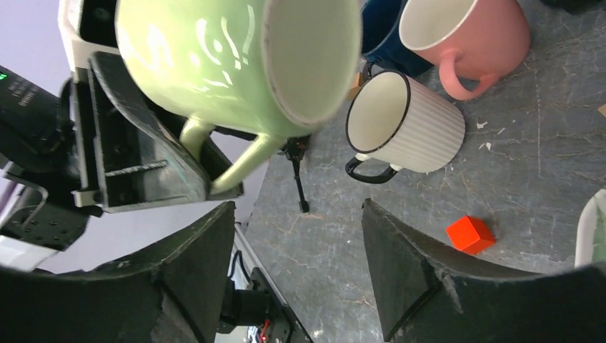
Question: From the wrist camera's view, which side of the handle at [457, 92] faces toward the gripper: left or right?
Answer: left

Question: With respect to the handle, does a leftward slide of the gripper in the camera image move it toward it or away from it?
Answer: away from it

